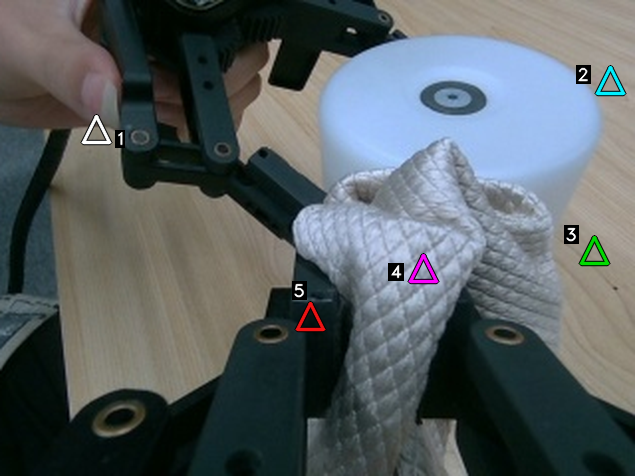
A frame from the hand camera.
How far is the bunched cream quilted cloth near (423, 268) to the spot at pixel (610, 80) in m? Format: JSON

{"answer_m": 0.371}

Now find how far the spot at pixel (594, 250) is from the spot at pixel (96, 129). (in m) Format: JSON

{"answer_m": 0.370}

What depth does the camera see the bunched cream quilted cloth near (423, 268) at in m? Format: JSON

{"answer_m": 0.072}

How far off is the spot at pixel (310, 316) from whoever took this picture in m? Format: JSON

{"answer_m": 0.079}

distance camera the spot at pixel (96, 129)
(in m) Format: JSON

{"answer_m": 0.359}

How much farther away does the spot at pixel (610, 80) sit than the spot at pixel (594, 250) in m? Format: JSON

{"answer_m": 0.109}

